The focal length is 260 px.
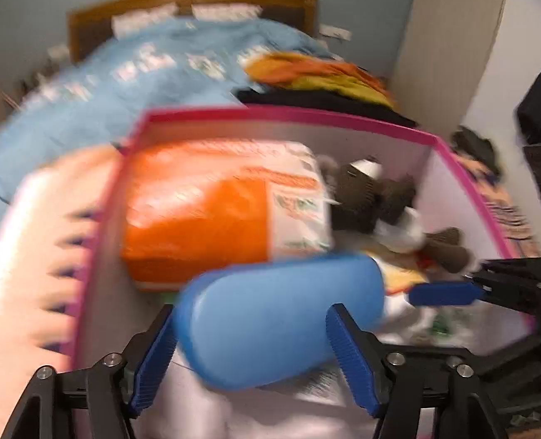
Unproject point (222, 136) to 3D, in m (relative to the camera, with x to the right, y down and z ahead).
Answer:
(-0.040, -0.073, 0.212)

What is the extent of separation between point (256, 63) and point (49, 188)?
683 millimetres

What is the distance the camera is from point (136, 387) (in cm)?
5.7

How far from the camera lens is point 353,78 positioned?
2.278 feet

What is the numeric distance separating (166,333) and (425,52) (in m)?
2.249

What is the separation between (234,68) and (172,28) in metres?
0.635

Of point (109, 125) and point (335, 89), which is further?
point (335, 89)

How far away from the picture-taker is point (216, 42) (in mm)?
1062

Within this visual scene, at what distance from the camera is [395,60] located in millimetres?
1739

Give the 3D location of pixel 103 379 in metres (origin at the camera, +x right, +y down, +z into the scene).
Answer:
(-0.050, 0.048, 0.054)

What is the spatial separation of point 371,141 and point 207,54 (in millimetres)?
1062

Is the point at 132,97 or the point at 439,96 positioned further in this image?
the point at 439,96

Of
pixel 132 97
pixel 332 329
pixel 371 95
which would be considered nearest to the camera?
pixel 332 329

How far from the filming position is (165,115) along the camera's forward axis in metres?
0.192

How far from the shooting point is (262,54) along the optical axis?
0.735 metres

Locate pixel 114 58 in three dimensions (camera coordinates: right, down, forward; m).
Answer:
(-0.790, -0.878, 0.977)

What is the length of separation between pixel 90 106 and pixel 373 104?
2.644ft

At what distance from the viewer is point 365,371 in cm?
6.8

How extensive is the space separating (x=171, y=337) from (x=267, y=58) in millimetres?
852

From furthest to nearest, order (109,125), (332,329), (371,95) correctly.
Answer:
(371,95), (109,125), (332,329)

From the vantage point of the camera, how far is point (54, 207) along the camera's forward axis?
0.751 feet

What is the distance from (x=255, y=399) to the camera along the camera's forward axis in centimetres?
14.1
